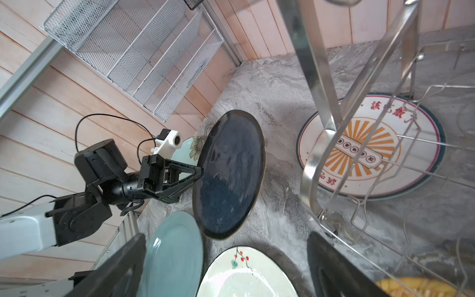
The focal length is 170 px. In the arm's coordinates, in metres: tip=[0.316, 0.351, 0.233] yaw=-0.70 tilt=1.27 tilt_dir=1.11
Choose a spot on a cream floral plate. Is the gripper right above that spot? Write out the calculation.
Cream floral plate: at (243, 272)
Going straight down, the gripper lands at: (320, 274)
Offset right in the image ~ -0.117 m
Offset up in the image ~ 0.009 m
Image right, in the arm's axes = (cos(yaw), sin(yaw)) = (cos(-0.70), sin(-0.70)) = (0.765, -0.644)
Image up, in the arm's axes = (-sin(yaw), cos(yaw)) = (0.644, 0.765)
Move = offset right * image right + offset up * image up = -0.117 * (0.765, -0.644) + 0.009 * (0.644, 0.765) = (-0.084, 0.082) m
New position = tip + move = (0.316, 0.351) + (-0.084, 0.082) = (0.232, 0.433) m
Distance to move = sqrt((-0.084)**2 + 0.082**2) = 0.117 m
Lined up (within 0.02 m)? 0.117 >= 0.02, so no
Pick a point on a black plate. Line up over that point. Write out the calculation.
Black plate: at (231, 161)
Going straight down, the gripper lands at: (320, 274)
Offset right in the image ~ -0.049 m
Offset up in the image ~ 0.122 m
Image right, in the arm's axes = (cos(yaw), sin(yaw)) = (cos(-0.70), sin(-0.70)) = (0.765, -0.644)
Image up, in the arm's axes = (-sin(yaw), cos(yaw)) = (0.644, 0.765)
Move = offset right * image right + offset up * image up = -0.049 * (0.765, -0.644) + 0.122 * (0.644, 0.765) = (0.041, 0.125) m
New position = tip + move = (0.316, 0.351) + (0.041, 0.125) = (0.357, 0.476) m
Distance to move = sqrt(0.041**2 + 0.125**2) = 0.132 m
Lined up to begin with (within 0.02 m)? 0.132 >= 0.02, so no
